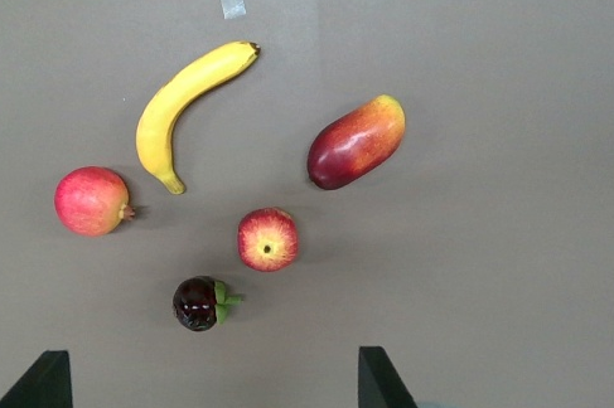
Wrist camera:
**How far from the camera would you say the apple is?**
52 cm

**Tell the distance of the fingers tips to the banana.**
39 cm

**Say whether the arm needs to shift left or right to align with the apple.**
right

